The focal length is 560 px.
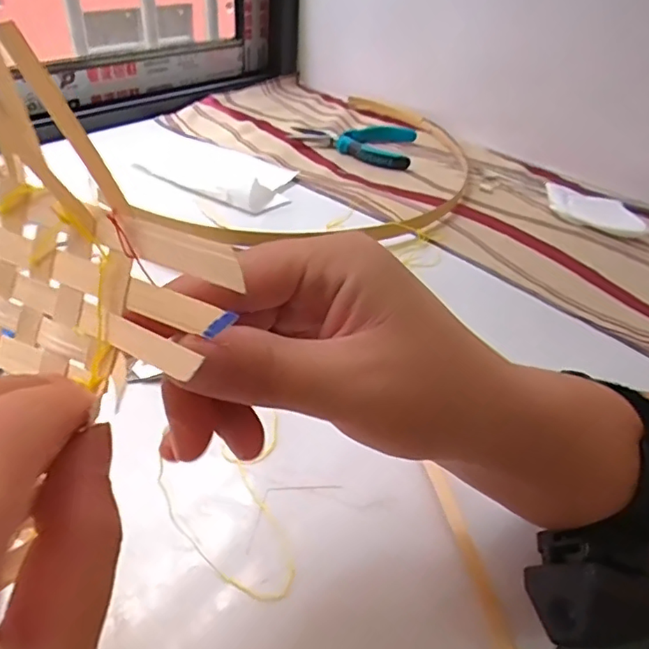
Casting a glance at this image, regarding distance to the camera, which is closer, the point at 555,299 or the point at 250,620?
the point at 250,620

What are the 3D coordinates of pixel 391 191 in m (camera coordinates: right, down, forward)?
(0.070, -0.139, 0.584)

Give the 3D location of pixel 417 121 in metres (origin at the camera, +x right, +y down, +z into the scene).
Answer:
(0.120, -0.261, 0.715)

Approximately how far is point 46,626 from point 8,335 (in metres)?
0.089

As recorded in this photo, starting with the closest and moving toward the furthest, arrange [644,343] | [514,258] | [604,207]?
1. [644,343]
2. [514,258]
3. [604,207]

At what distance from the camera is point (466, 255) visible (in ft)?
1.635

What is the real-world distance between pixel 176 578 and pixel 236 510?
0.044 metres

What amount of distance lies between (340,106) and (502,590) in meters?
0.656

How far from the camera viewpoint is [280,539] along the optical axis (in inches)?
10.73

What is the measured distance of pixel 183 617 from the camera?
9.51 inches

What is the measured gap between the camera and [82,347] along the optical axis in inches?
6.24

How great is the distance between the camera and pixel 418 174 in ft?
2.029

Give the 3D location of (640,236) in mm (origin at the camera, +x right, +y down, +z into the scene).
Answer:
(304, -84, 537)

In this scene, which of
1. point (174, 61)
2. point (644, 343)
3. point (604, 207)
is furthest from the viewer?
point (174, 61)

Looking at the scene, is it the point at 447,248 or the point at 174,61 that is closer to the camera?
the point at 447,248

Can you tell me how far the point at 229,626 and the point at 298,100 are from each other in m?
0.692

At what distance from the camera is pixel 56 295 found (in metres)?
0.163

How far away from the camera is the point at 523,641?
0.796 feet

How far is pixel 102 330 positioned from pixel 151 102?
664 millimetres

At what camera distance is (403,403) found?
0.555 feet

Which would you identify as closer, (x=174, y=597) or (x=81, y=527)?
(x=81, y=527)

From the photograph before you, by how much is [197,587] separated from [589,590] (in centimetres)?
16.5

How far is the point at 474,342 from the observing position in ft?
0.661
